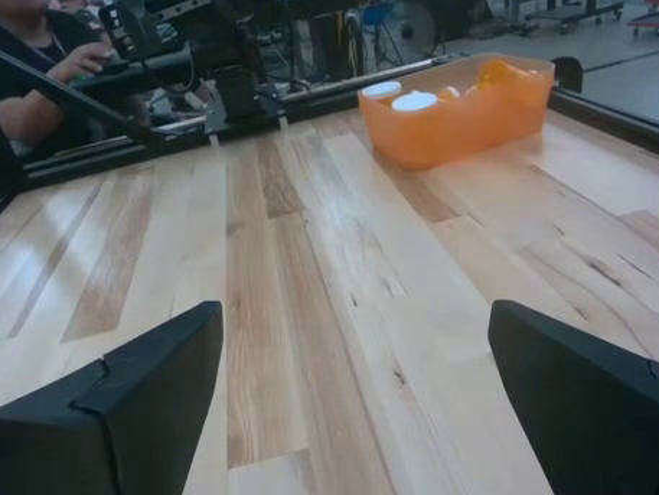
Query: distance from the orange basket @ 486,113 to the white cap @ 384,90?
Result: approximately 11.7 cm
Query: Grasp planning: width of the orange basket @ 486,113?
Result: approximately 19.9 cm
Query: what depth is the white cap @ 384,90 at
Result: approximately 53.1 cm
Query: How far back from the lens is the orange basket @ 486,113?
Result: approximately 48.3 cm
